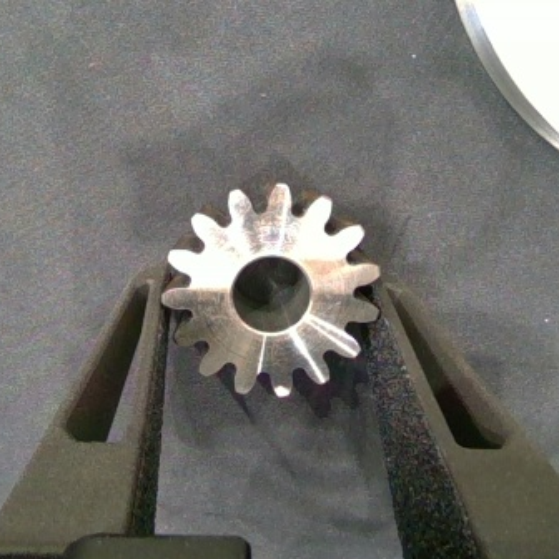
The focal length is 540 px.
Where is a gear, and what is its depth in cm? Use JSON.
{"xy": [272, 301], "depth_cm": 11.4}
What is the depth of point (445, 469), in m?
0.07
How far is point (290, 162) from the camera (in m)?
0.12
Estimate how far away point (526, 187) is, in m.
0.12
